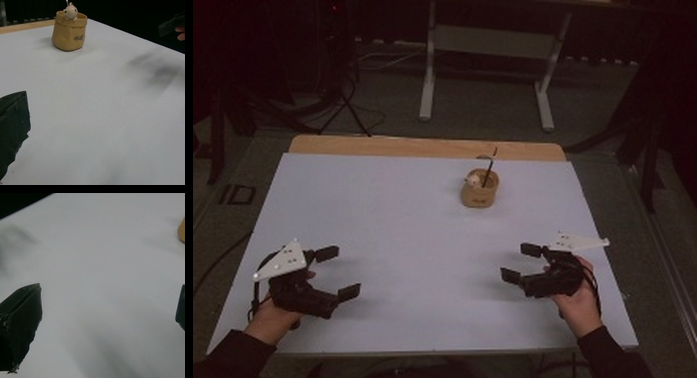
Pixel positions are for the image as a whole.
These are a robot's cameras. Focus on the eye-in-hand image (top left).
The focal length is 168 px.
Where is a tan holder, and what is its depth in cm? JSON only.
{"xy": [69, 32], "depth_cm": 38.7}
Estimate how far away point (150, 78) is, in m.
0.38
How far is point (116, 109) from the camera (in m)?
0.27
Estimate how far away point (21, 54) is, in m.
0.36
